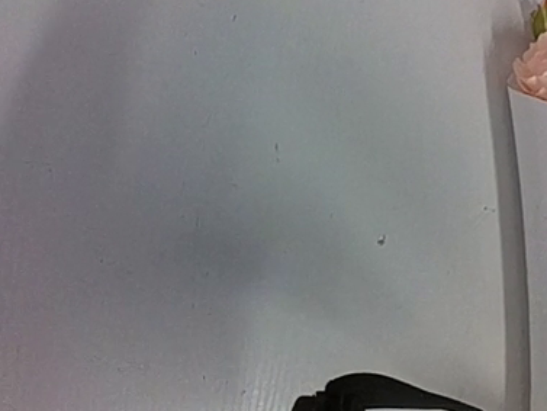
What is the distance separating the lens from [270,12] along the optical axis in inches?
8.85

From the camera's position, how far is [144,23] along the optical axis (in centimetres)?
21.0

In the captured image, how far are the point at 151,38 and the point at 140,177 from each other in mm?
64

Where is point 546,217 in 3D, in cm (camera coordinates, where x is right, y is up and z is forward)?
(12.6, -0.7, 20.6)

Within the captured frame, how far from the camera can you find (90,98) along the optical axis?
20.0 cm

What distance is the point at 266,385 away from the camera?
0.648 feet

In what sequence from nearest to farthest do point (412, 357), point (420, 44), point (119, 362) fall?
point (119, 362) < point (412, 357) < point (420, 44)

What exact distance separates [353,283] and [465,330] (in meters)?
0.063

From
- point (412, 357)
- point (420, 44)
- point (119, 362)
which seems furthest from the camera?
point (420, 44)

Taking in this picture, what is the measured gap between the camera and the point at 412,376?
0.212 metres

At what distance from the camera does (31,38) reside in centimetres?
19.7

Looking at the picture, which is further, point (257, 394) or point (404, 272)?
point (404, 272)

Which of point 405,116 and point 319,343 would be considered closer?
point 319,343

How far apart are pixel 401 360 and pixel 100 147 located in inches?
6.30

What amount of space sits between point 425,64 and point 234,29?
0.100m

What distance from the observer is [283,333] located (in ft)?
0.666

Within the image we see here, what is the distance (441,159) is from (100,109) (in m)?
0.161

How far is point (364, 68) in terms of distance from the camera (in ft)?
0.758

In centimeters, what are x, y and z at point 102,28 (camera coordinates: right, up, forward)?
(-7.9, 7.8, 20.5)

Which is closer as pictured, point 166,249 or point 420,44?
point 166,249

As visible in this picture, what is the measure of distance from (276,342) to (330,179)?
0.075 meters

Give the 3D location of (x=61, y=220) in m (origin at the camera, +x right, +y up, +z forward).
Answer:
(-0.087, -0.007, 0.190)

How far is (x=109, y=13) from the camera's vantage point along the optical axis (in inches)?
8.15
